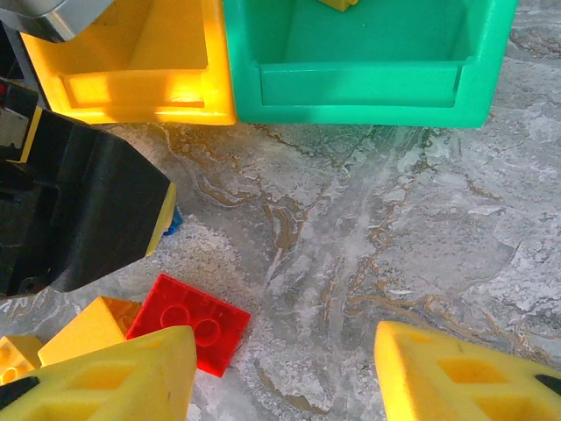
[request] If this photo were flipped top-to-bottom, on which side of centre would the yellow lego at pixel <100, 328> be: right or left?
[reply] left
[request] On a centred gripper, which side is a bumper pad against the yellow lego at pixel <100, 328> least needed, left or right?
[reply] right
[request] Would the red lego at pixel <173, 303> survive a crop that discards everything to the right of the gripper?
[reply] yes
